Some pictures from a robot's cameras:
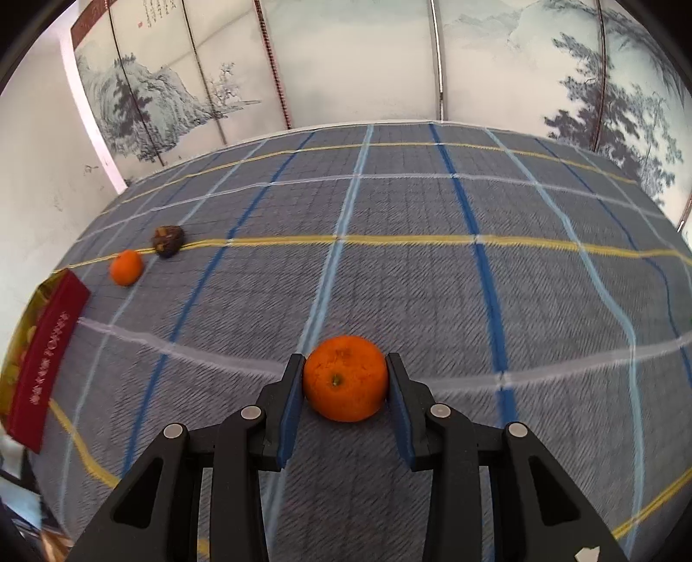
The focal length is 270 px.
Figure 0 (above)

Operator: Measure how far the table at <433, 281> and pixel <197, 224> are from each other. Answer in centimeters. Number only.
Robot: 25.4
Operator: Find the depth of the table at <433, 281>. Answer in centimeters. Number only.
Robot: 15.7
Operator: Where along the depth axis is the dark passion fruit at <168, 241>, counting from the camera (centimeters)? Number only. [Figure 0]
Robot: 22.0
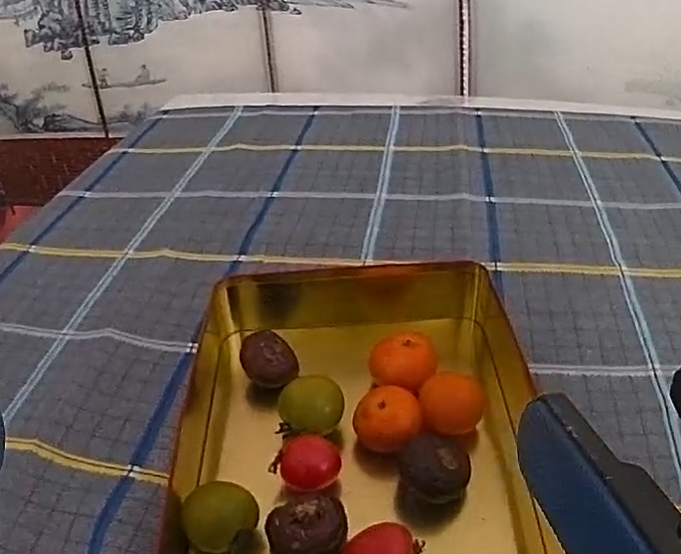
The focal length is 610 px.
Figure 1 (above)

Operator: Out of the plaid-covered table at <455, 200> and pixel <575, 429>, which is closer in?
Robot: pixel <575, 429>
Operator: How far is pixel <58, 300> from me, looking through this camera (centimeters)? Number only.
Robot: 45.2
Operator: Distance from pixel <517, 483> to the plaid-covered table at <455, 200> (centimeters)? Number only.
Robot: 30.6
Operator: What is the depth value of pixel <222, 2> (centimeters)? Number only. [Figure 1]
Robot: 127.0
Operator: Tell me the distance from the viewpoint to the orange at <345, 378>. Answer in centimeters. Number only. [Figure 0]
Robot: 9.9
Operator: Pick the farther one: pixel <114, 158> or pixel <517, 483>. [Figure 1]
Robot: pixel <114, 158>
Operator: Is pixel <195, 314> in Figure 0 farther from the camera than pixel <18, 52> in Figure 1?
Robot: no
